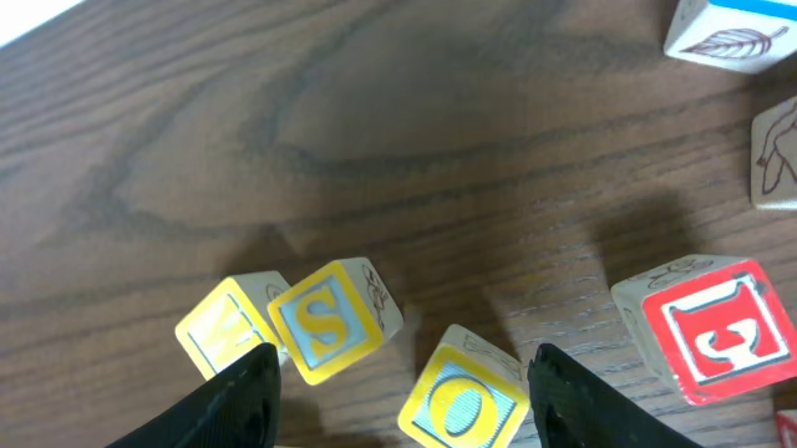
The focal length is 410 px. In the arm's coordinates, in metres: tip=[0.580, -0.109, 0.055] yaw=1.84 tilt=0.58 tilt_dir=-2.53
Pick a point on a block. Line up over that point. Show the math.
Block: pixel (466, 406)
Spot straight below the gripper: (431, 329)
Gap right in the image ≈ 0.014 m
Gap up in the image ≈ -0.016 m
Image right, in the arm's axes = (cos(yaw), sin(yaw)) = (cos(1.84), sin(1.84)) = (-0.266, 0.964)
Image up, in the arm's axes = (-sin(yaw), cos(yaw)) = (-0.964, -0.266)
Move = gap right × image right + gap up × image up = 0.014 × (-0.266, 0.964) + (-0.016) × (-0.964, -0.266) = (0.012, 0.018) m
Target = tip + move = (0.580, -0.109) + (0.012, 0.018) = (0.592, -0.091) m
Distance to move = √(0.012² + 0.018²) = 0.022 m
Lined up to begin with (within 0.02 m)? 0.022 ≥ 0.02, so no
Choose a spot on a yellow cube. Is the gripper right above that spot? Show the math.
Yellow cube: pixel (222, 329)
Spot straight below the gripper: (431, 329)
Gap right in the image ≈ -0.066 m
Gap up in the image ≈ 0.003 m
Image right, in the arm's axes = (cos(yaw), sin(yaw)) = (cos(1.84), sin(1.84)) = (-0.266, 0.964)
Image up, in the arm's axes = (-sin(yaw), cos(yaw)) = (-0.964, -0.266)
Move = gap right × image right + gap up × image up = -0.066 × (-0.266, 0.964) + 0.003 × (-0.964, -0.266) = (0.015, -0.064) m
Target = tip + move = (0.580, -0.109) + (0.015, -0.064) = (0.595, -0.173) m
Distance to move = √(0.015² + (-0.064)²) = 0.066 m
Lined up (within 0.02 m)? 0.066 ≥ 0.02, so no
